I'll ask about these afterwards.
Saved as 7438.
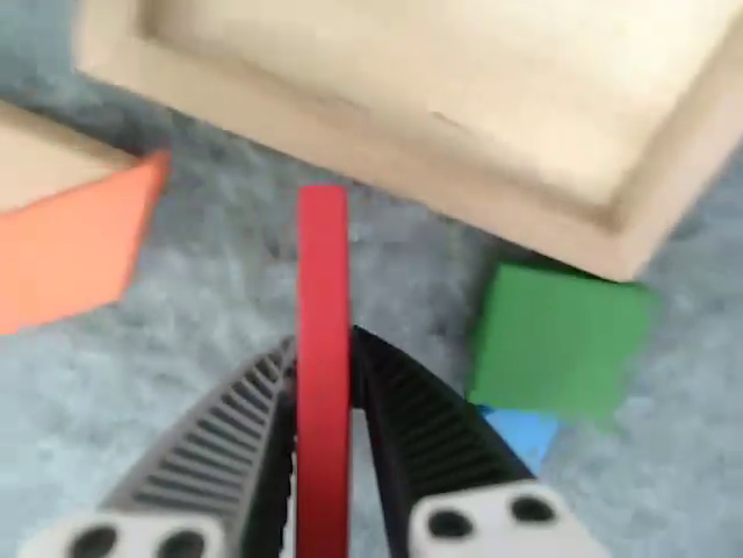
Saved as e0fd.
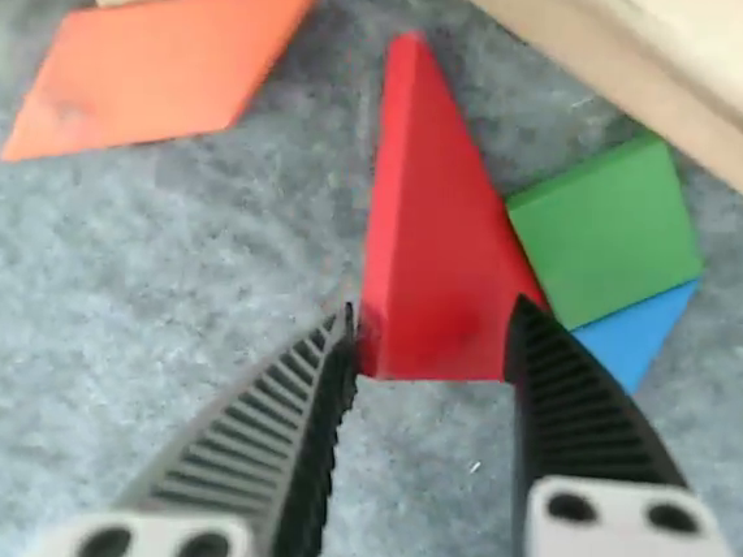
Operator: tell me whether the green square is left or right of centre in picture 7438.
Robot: right
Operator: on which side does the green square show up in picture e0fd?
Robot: right
